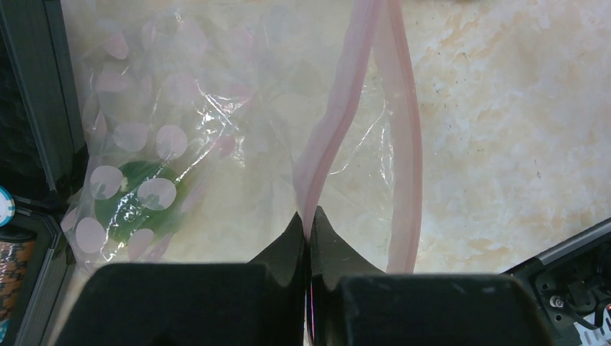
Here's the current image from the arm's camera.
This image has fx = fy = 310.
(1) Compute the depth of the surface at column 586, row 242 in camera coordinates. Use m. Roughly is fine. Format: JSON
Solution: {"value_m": 0.36}
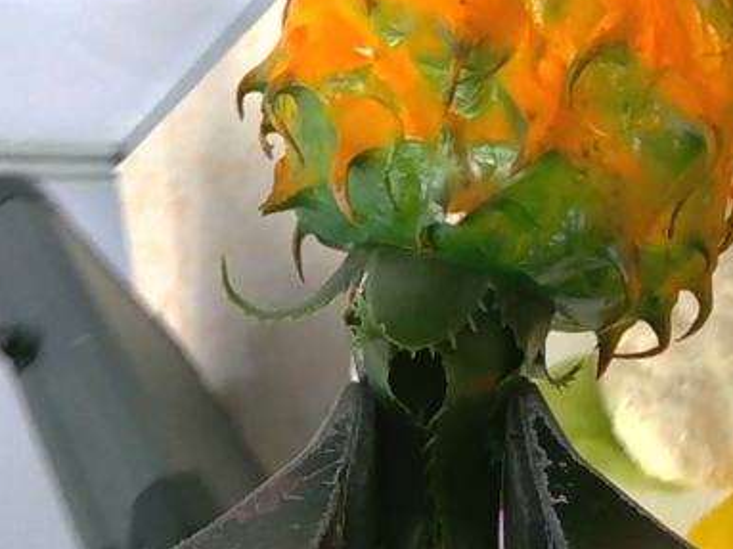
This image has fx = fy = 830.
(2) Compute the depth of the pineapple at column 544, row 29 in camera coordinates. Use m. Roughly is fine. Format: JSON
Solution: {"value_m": 0.11}
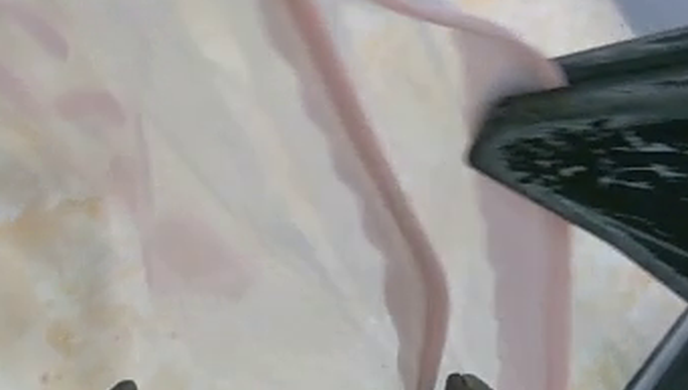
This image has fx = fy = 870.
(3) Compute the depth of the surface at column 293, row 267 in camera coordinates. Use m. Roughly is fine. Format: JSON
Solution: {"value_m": 0.43}
